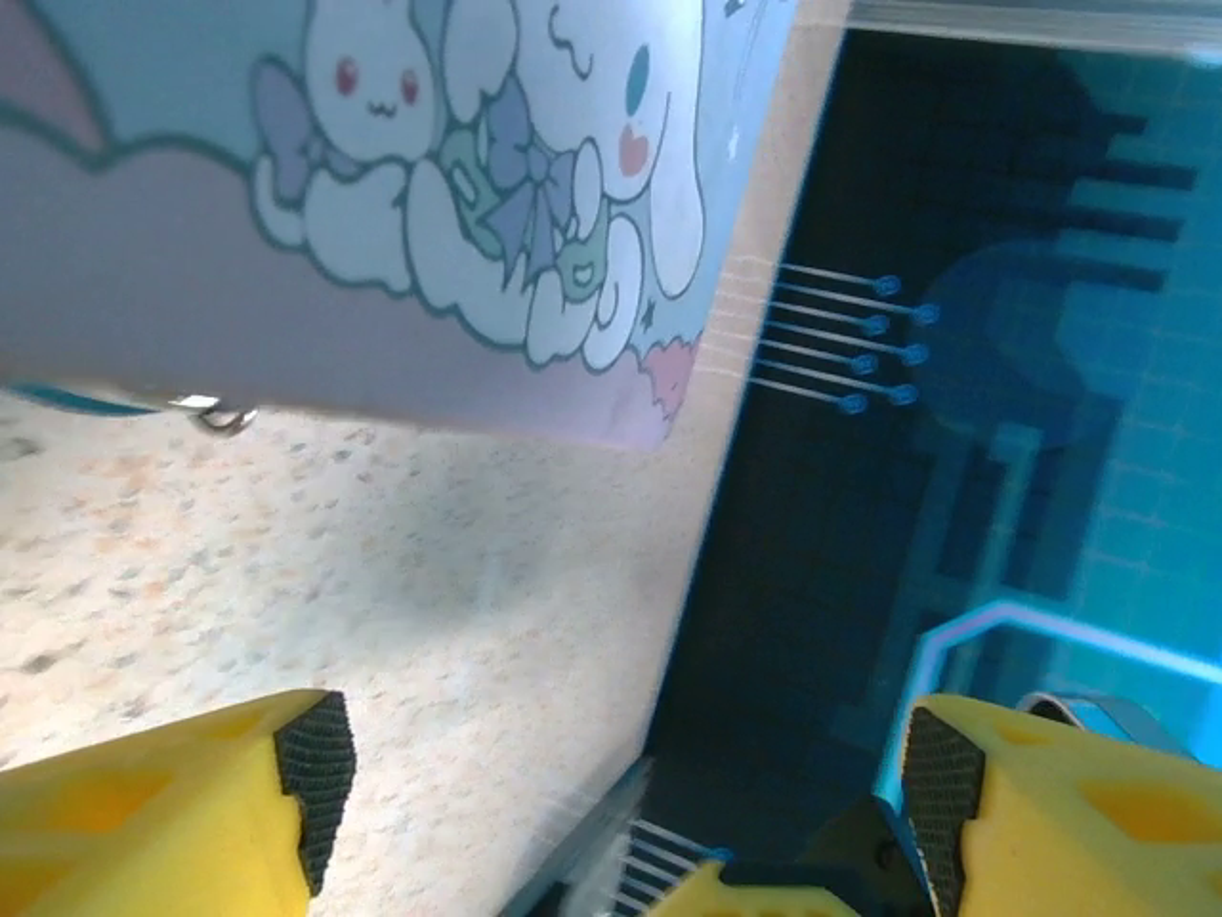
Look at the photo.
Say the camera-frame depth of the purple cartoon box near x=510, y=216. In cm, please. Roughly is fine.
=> 7 centimetres
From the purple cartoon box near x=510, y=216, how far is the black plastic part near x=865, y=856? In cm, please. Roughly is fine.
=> 18 centimetres
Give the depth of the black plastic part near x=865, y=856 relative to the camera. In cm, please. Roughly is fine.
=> 18 centimetres
